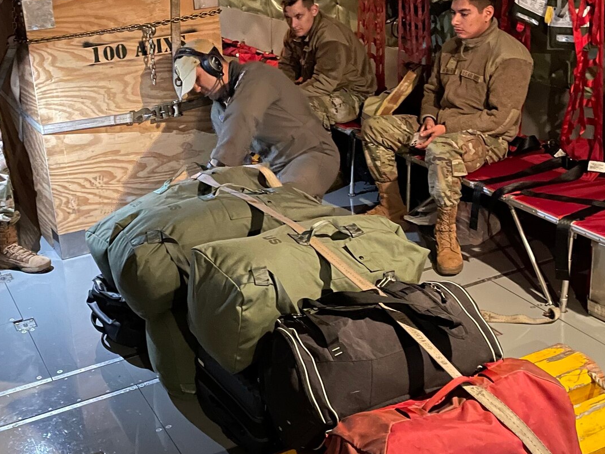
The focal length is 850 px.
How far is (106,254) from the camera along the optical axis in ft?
13.1

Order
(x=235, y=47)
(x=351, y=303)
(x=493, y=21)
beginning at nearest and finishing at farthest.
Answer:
(x=351, y=303) < (x=493, y=21) < (x=235, y=47)

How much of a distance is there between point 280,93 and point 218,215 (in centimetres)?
157

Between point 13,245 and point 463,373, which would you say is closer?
point 463,373

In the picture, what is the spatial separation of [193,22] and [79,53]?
2.59 ft

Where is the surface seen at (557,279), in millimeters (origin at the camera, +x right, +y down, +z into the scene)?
(1389, 285, 4771)

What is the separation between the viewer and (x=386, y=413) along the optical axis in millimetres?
2514

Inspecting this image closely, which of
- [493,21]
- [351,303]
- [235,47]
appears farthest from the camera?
[235,47]

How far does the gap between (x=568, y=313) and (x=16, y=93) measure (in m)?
3.55

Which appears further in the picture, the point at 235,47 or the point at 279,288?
the point at 235,47

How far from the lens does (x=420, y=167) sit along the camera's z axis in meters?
5.96

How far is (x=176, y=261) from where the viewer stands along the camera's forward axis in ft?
11.5

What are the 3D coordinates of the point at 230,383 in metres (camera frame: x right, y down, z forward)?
(-0.28, 0.61, 3.33)

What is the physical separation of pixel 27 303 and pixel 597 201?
127 inches

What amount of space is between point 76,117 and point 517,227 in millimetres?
2656

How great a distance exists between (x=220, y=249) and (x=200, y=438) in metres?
0.97

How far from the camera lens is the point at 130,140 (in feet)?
17.5

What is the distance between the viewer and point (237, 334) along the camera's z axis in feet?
9.64

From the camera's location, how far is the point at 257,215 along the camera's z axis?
3705 millimetres

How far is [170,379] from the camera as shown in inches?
147

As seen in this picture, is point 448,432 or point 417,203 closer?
point 448,432

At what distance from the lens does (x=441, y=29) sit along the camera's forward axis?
20.8ft

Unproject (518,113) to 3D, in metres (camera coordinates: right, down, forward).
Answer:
(1.29, -0.68, 5.18)
